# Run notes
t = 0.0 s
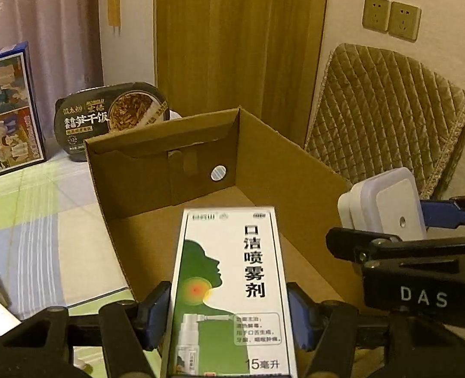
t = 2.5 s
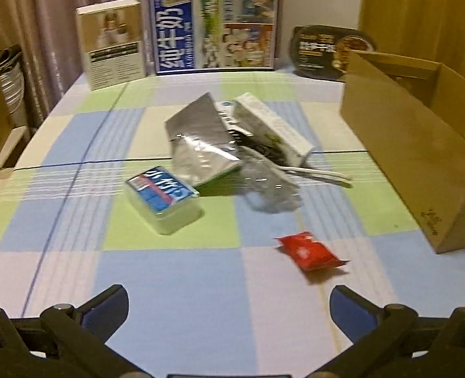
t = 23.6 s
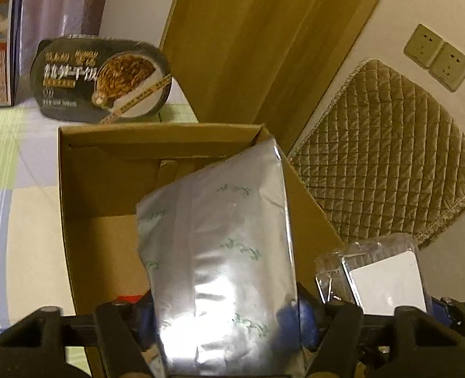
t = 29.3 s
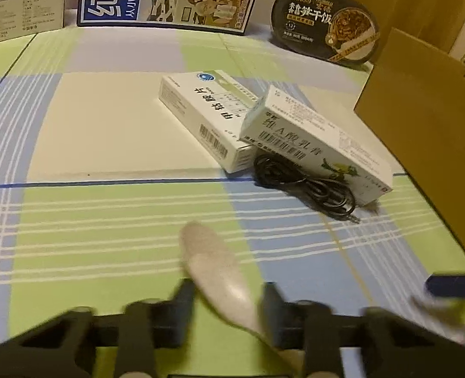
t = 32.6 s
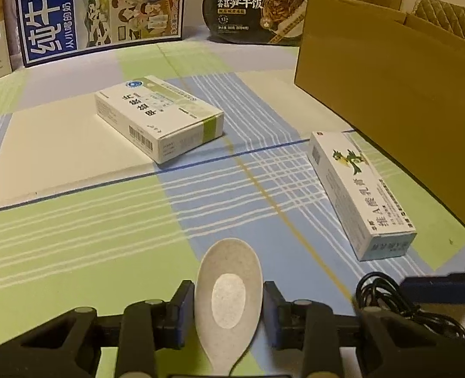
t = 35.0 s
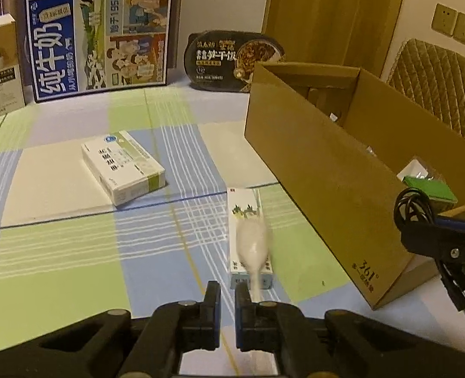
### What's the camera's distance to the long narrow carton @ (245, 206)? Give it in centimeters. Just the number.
35.6

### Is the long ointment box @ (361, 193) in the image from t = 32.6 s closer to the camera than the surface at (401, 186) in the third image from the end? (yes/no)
Yes

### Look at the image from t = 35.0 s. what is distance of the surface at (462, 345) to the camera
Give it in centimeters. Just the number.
25.6

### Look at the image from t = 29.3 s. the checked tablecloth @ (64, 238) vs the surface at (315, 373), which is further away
checked tablecloth @ (64, 238)

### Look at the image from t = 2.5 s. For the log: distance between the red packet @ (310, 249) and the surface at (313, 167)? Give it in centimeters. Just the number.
18.0

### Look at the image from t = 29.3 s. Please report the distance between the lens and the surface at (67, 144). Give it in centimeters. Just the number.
22.7

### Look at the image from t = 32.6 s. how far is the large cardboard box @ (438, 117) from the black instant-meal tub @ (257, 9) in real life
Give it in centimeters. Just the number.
39.9

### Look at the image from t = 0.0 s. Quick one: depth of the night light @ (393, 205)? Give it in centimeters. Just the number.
17.6

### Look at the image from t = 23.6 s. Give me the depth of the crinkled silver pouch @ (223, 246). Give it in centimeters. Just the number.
12.3

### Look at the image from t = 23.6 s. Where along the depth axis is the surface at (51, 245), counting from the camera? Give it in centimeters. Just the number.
30.2

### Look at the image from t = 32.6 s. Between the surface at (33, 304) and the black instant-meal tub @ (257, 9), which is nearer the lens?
surface at (33, 304)

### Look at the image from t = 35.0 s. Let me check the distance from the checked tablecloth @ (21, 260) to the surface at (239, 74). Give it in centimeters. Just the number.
52.9

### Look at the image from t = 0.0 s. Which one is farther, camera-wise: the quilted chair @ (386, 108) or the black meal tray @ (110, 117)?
quilted chair

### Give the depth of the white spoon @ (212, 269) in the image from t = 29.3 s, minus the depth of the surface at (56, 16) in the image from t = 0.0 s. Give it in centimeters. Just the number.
-91.3

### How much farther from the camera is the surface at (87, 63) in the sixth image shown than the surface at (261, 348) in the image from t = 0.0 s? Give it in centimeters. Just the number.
43.0

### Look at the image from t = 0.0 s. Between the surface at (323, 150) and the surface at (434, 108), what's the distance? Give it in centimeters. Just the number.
36.8

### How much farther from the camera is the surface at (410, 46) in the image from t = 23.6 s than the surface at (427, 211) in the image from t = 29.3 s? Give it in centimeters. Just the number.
34.8

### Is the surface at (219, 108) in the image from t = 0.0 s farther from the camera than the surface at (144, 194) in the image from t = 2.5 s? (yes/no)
Yes

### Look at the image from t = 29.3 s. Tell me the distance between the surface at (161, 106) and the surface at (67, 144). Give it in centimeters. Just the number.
9.9

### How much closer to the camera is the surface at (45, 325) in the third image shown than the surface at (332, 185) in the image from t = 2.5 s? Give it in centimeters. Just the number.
33.4

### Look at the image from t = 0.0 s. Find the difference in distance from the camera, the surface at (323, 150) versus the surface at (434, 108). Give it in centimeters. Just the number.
31.8

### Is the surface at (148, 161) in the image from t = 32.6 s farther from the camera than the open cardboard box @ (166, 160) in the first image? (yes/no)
No

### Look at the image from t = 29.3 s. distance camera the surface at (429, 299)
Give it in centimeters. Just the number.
20.4

